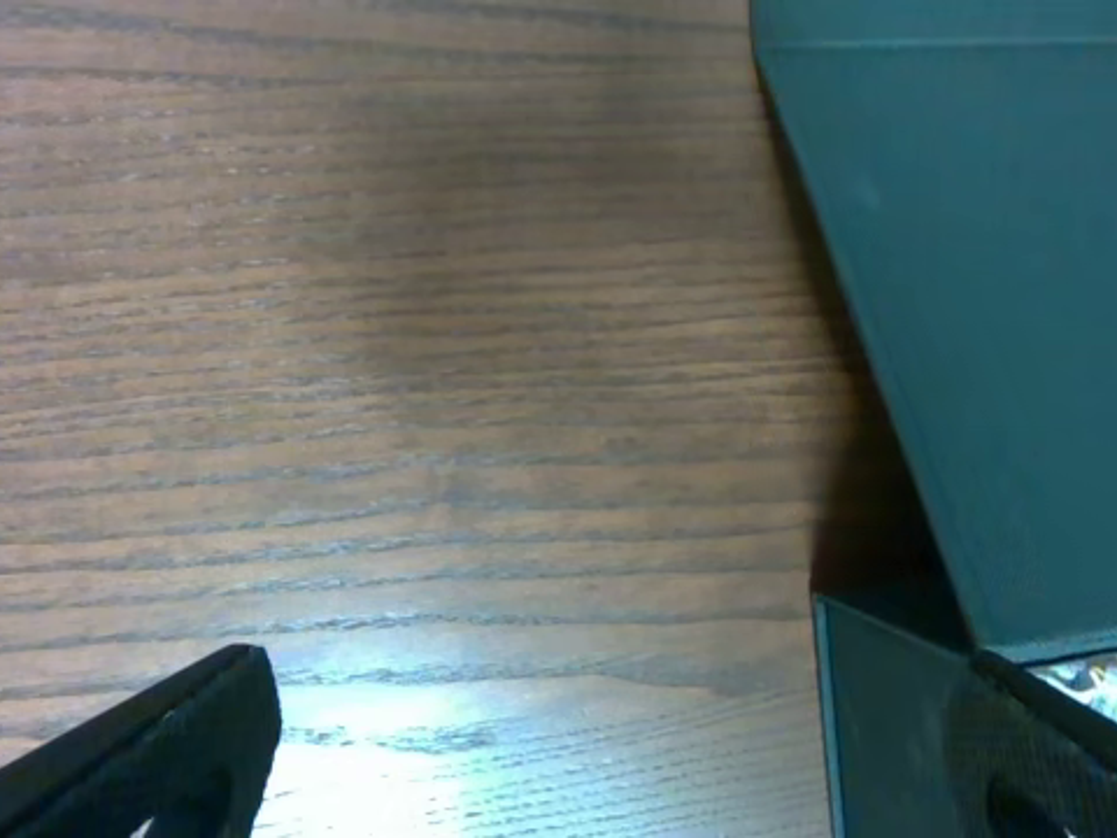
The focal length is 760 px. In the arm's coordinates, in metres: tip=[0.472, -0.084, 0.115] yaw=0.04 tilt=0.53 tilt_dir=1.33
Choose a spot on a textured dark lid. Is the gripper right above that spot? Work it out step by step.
Textured dark lid: at (1071, 154)
Going straight down, the gripper lands at: (528, 560)
Error right in the picture: about 0.156 m
Error up in the picture: about 0.121 m
Picture right, in the arm's axes = (cos(yaw), sin(yaw)) = (cos(0.04), sin(0.04)) = (0.999, 0.040)
Picture up, in the arm's axes = (-sin(yaw), cos(yaw)) = (-0.040, 0.999)
Move = error right * picture right + error up * picture up = 0.156 * (0.999, 0.040) + 0.121 * (-0.040, 0.999) = (0.151, 0.127) m
Goal = tip + move = (0.472, -0.084) + (0.151, 0.127) = (0.623, 0.043) m
Length of the move = sqrt(0.151^2 + 0.127^2) = 0.197 m
Lined up (within 0.02 m)? 0.197 >= 0.02, so no
